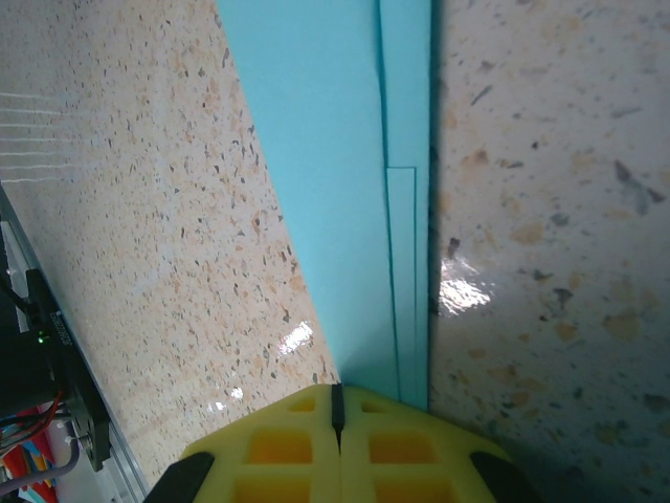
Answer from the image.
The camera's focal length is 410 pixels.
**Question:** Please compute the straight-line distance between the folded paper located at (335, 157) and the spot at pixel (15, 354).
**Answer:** around 0.358m

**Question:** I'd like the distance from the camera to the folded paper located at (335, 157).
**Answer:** around 0.076m

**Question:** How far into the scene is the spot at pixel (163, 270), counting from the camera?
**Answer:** around 0.161m

